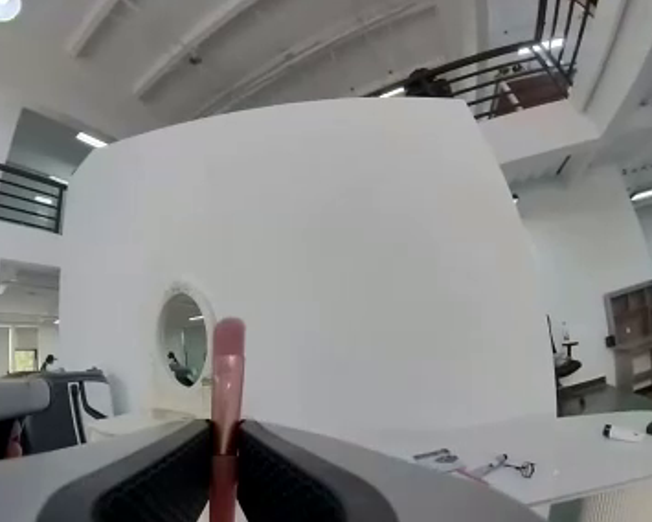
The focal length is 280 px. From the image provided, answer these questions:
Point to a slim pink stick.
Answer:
(224, 438)

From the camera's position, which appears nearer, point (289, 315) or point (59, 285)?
point (289, 315)

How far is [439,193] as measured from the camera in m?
1.158

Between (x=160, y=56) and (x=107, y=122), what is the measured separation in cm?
157.6

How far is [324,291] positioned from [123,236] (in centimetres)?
174.7

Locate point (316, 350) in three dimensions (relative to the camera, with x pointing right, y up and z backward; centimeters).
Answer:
(-2.8, -38.2, -118.2)

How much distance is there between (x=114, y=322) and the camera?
1.701m

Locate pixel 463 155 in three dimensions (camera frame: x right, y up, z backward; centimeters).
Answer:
(57.8, 42.9, -115.2)

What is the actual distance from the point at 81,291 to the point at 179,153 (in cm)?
171.9

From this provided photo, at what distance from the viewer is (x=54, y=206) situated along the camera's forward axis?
2.548 metres

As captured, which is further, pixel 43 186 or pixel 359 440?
pixel 43 186

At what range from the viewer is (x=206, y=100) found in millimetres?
5087

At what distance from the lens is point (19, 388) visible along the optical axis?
9.3 centimetres

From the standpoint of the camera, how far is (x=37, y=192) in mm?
2344

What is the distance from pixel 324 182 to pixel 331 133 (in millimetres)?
268

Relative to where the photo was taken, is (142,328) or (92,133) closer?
(142,328)

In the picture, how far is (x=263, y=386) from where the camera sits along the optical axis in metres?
1.218

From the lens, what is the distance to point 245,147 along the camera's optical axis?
1555 mm
